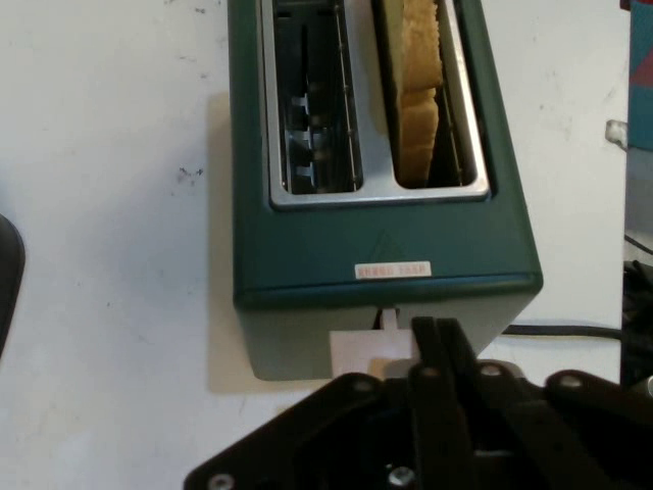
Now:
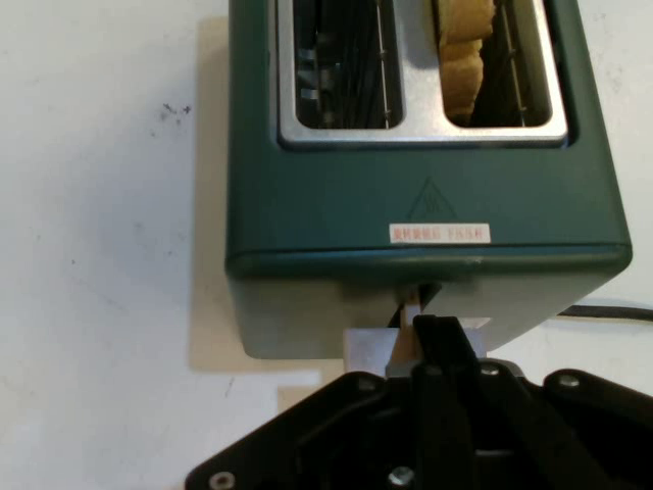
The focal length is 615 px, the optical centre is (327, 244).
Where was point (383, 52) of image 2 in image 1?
[350, 131]
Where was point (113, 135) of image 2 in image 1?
[138, 196]
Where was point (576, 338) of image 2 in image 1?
[539, 352]
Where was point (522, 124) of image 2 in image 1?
[460, 183]
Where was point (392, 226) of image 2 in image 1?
[356, 266]
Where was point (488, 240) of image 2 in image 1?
[429, 273]
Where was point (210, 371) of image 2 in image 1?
[226, 392]
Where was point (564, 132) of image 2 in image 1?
[486, 188]
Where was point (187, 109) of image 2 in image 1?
[199, 172]
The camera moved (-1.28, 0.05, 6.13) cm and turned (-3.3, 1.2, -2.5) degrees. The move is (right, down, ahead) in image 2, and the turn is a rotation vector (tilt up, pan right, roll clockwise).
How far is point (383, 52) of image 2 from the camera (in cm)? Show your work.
Match in image 1: (350, 131)
Lens distortion: small
With the camera's turn undone = (350, 131) rotated by (3.3, -1.2, 2.5) degrees = (343, 95)
Parallax in y = 95 - 52 = 43 px
Pixels from centre = 95 - 244 = -149 px
Depth = (focal length · move down - pixels from centre · move ahead) / parallax = (615 · 0.05 - (-149) · 6.13) / 43 = (30.75 - (-913.37)) / 43 = 944.12 / 43 = 22.0 cm
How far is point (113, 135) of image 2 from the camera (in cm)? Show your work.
Match in image 1: (138, 196)
Lens distortion: small
With the camera's turn undone = (138, 196) rotated by (3.3, -1.2, 2.5) degrees = (126, 151)
Parallax in y = 151 - 135 = 16 px
Pixels from centre = 151 - 244 = -93 px
Depth = (focal length · move down - pixels from centre · move ahead) / parallax = (615 · 0.05 - (-93) · 6.13) / 16 = (30.75 - (-570.09)) / 16 = 600.84 / 16 = 37.6 cm
